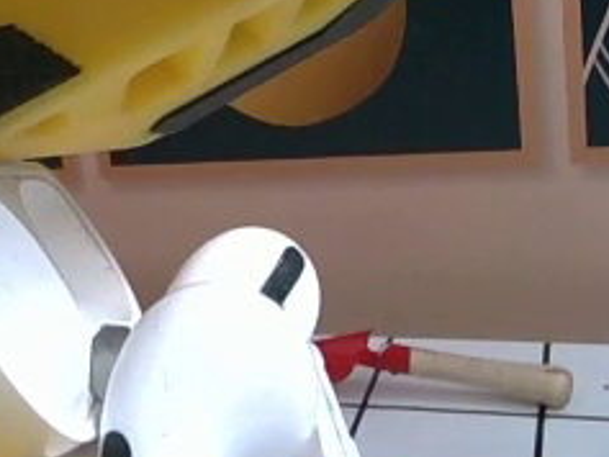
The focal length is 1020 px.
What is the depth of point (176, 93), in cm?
11.3
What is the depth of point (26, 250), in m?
0.080
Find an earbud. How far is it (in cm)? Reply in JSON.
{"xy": [211, 404], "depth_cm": 7.3}
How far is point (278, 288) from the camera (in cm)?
8.8
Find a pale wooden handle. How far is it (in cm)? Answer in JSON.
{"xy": [525, 383], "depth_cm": 56.9}
